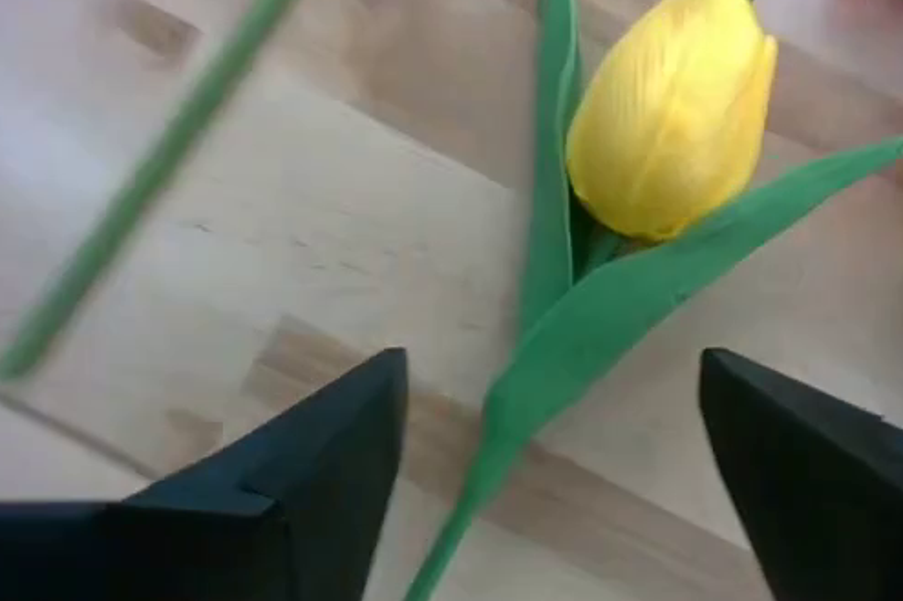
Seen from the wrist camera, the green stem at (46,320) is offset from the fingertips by 10.8 cm to the left.
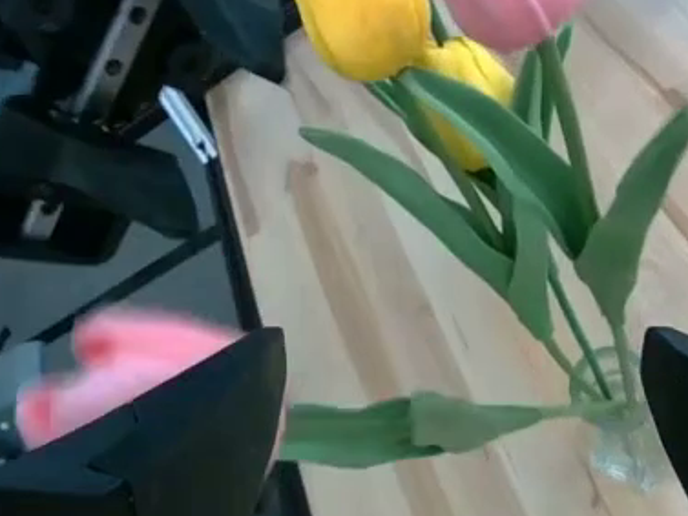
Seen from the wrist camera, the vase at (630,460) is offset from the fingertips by 11.4 cm to the right.
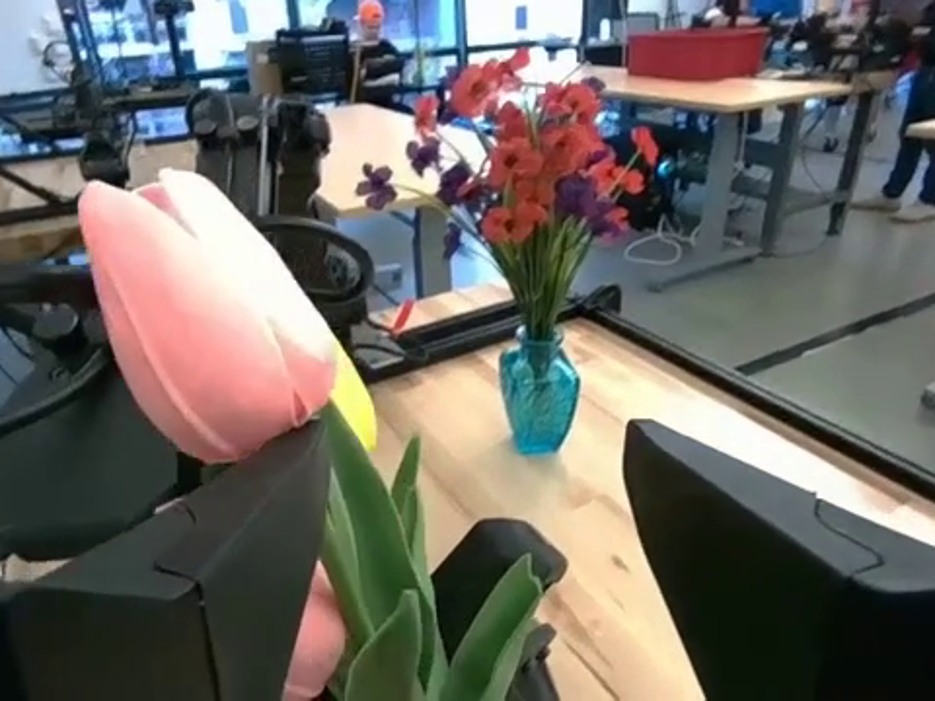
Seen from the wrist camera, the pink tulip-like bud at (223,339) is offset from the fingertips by 4.8 cm to the left.
